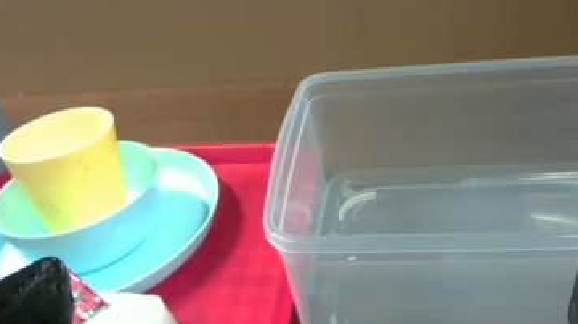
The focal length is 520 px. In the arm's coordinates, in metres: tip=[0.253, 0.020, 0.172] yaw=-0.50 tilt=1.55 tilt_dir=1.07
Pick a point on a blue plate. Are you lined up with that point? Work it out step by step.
Blue plate: pixel (188, 183)
Spot straight below the gripper: below the image
Error right in the image ≈ -0.126 m
Error up in the image ≈ 0.280 m
Image right, in the arm's axes = (cos(yaw), sin(yaw)) = (cos(-0.50), sin(-0.50)) = (0.878, -0.479)
Image up, in the arm's axes = (-sin(yaw), cos(yaw)) = (0.479, 0.878)
Move = error right * image right + error up * image up = -0.126 * (0.878, -0.479) + 0.280 * (0.479, 0.878) = (0.023, 0.306) m
New position = tip + move = (0.253, 0.020) + (0.023, 0.306) = (0.276, 0.326) m
Length of the move = sqrt(0.023^2 + 0.306^2) = 0.307 m
Lined up (within 0.02 m)? 0.307 >= 0.02, so no
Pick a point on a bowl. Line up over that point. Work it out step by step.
Bowl: pixel (95, 244)
Spot straight below the gripper: below the image
Error right in the image ≈ -0.165 m
Error up in the image ≈ 0.193 m
Image right, in the arm's axes = (cos(yaw), sin(yaw)) = (cos(-0.50), sin(-0.50)) = (0.878, -0.479)
Image up, in the arm's axes = (-sin(yaw), cos(yaw)) = (0.479, 0.878)
Move = error right * image right + error up * image up = -0.165 * (0.878, -0.479) + 0.193 * (0.479, 0.878) = (-0.052, 0.248) m
New position = tip + move = (0.253, 0.020) + (-0.052, 0.248) = (0.201, 0.268) m
Length of the move = sqrt((-0.052)^2 + 0.248^2) = 0.253 m
Already lined up (within 0.02 m)? 0.253 >= 0.02, so no
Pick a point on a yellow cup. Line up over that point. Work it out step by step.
Yellow cup: pixel (60, 151)
Spot straight below the gripper: below the image
Error right in the image ≈ -0.190 m
Error up in the image ≈ 0.231 m
Image right, in the arm's axes = (cos(yaw), sin(yaw)) = (cos(-0.50), sin(-0.50)) = (0.878, -0.479)
Image up, in the arm's axes = (-sin(yaw), cos(yaw)) = (0.479, 0.878)
Move = error right * image right + error up * image up = -0.190 * (0.878, -0.479) + 0.231 * (0.479, 0.878) = (-0.056, 0.294) m
New position = tip + move = (0.253, 0.020) + (-0.056, 0.294) = (0.197, 0.314) m
Length of the move = sqrt((-0.056)^2 + 0.294^2) = 0.299 m
Already lined up (within 0.02 m)? 0.299 >= 0.02, so no
